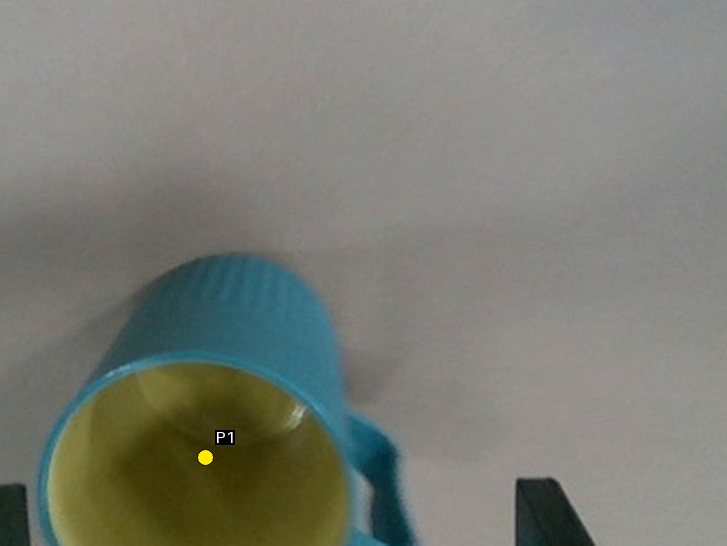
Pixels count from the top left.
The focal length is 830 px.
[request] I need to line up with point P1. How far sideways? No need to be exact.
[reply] 3 centimeters to the left
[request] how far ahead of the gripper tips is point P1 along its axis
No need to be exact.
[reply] 11 centimeters
